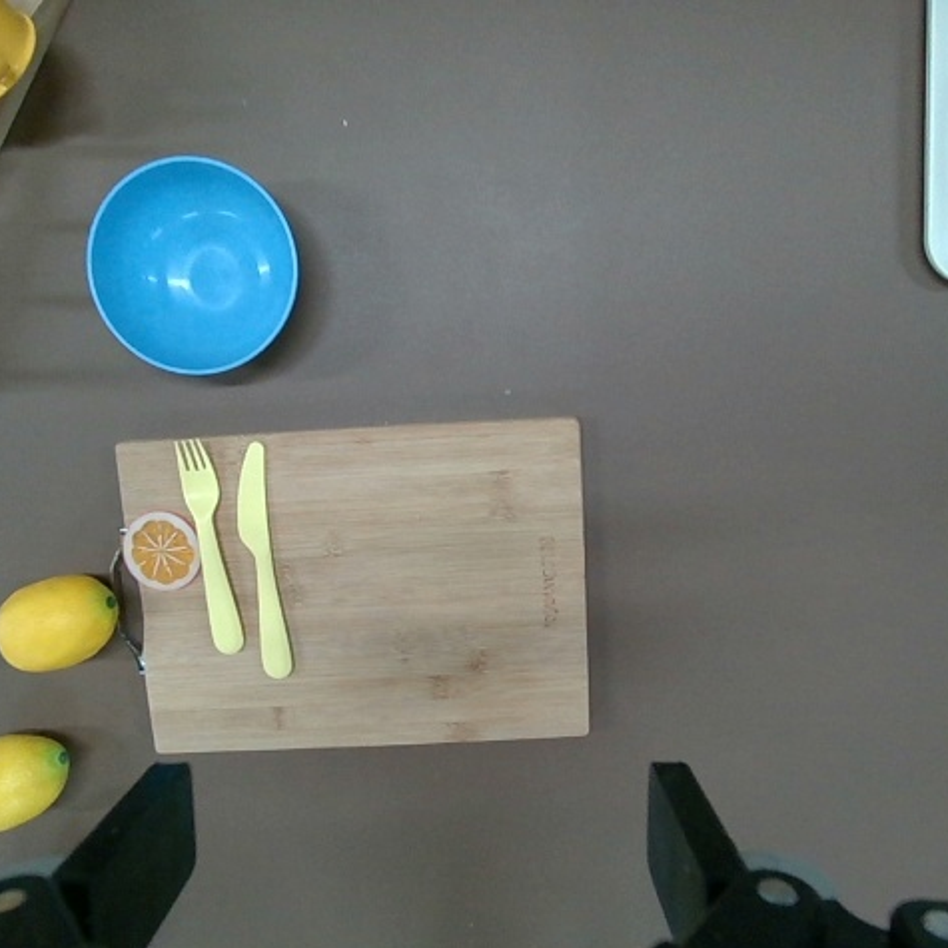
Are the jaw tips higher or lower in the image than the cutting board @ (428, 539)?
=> lower
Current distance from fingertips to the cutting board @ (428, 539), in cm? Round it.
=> 39 centimeters
